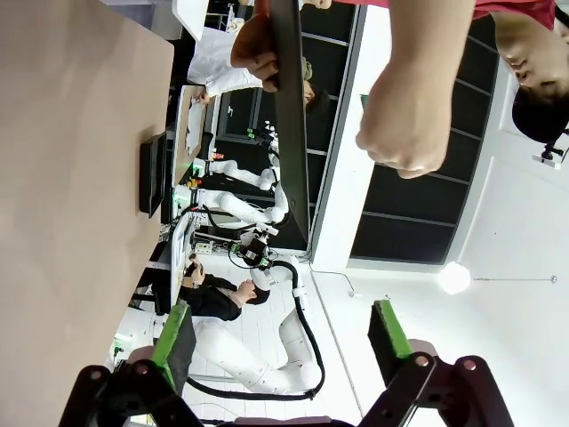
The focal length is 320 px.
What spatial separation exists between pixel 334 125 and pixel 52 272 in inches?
186.98

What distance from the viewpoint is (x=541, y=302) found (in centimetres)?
346.1

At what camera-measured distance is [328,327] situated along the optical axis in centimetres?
414.6

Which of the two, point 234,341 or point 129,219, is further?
point 234,341

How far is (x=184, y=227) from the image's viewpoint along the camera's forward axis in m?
2.237

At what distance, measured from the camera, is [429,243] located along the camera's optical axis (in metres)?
5.776

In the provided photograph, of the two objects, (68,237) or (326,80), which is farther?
(326,80)

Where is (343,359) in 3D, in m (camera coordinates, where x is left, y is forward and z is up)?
(-0.730, 3.642, -1.734)

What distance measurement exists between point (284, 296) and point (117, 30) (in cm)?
454.8

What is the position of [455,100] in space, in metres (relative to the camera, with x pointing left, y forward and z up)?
(-2.911, 4.666, 2.007)

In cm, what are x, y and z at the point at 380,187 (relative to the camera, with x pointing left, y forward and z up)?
(-160.9, 516.6, 51.7)

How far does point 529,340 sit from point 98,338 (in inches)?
208.17

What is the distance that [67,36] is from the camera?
250mm

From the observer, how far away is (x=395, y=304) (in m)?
4.793

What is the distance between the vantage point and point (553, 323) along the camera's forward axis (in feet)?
10.378

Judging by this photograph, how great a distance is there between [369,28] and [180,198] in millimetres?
3774

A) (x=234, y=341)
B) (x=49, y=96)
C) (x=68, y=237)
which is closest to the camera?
(x=49, y=96)

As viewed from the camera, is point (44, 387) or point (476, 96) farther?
point (476, 96)

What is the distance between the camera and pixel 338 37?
4.157m

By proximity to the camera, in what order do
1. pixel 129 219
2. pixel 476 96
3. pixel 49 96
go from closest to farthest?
1. pixel 49 96
2. pixel 129 219
3. pixel 476 96

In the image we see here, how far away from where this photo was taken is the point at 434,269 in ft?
19.390

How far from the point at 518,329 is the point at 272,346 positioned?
3.771 m

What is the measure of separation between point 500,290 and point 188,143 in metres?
5.105
